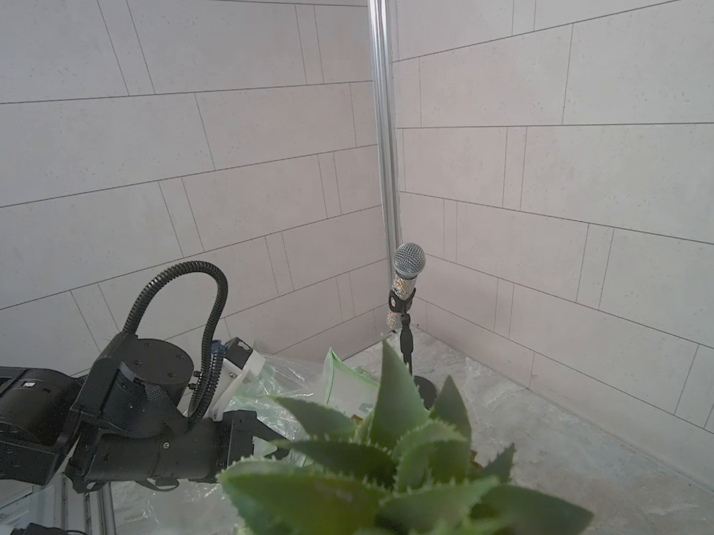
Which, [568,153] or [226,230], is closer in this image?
[568,153]

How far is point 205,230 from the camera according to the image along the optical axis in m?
0.744

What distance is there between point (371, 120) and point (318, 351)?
53.3cm

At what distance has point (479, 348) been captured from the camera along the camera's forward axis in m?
0.823

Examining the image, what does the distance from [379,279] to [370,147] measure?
0.312 m

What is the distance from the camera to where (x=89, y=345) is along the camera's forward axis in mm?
686

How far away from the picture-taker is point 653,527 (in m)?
0.441

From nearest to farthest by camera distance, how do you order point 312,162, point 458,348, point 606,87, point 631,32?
1. point 631,32
2. point 606,87
3. point 312,162
4. point 458,348

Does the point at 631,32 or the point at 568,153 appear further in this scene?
the point at 568,153

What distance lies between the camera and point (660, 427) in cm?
52.5

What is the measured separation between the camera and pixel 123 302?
69.7 cm

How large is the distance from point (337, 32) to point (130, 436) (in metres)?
0.754

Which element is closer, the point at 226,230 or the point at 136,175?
the point at 136,175

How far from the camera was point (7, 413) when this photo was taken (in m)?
0.302

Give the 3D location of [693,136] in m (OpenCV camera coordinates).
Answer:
(0.409, -0.147, 0.431)

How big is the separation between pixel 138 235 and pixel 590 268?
2.516 feet

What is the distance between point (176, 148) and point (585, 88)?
65.6 cm

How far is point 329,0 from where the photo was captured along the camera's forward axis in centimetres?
77.2

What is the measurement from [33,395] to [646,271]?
2.357 ft

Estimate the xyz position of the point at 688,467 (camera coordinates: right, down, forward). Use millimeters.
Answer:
(510, 286, 502)

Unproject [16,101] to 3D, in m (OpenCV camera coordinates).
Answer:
(-0.467, -0.211, 0.578)

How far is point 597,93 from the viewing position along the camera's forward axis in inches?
20.10

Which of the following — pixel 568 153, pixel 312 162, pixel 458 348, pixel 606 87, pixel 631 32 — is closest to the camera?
pixel 631 32
